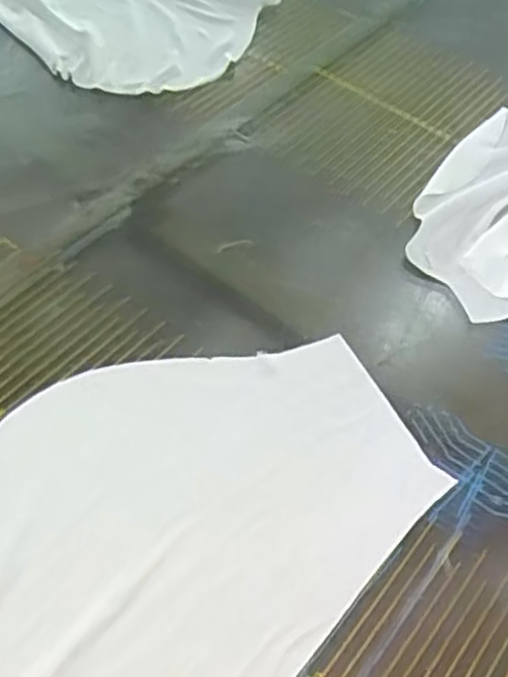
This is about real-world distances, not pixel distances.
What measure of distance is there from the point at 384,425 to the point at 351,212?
22.5 centimetres

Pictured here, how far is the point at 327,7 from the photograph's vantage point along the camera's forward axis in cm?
85.3

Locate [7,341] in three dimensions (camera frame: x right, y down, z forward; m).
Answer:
(-0.189, 0.003, 0.570)

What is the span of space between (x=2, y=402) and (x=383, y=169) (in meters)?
0.403

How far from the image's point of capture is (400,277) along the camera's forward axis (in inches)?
24.31

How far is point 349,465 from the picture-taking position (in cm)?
51.1

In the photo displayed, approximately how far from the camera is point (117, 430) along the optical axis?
1.693 feet

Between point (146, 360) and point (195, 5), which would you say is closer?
point (146, 360)

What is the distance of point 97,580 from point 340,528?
16.0 cm

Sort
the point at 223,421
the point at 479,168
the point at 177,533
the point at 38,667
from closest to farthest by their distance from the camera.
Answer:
the point at 38,667, the point at 177,533, the point at 223,421, the point at 479,168

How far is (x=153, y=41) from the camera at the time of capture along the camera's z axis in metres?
0.796

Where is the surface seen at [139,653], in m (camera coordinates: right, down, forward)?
(-0.068, 0.187, 0.430)

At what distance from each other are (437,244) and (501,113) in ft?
0.723

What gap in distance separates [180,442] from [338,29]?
547 mm

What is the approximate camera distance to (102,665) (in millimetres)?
425

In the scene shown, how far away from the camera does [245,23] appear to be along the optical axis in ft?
2.721

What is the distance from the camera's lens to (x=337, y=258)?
626 mm

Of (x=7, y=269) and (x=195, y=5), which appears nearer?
(x=7, y=269)

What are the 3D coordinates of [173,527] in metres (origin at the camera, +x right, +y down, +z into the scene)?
(-0.052, 0.125, 0.476)

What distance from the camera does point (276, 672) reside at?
1.403 ft

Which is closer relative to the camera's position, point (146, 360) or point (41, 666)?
point (41, 666)

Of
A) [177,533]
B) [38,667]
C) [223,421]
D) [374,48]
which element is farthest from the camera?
[374,48]

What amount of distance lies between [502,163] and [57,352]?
17.93 inches
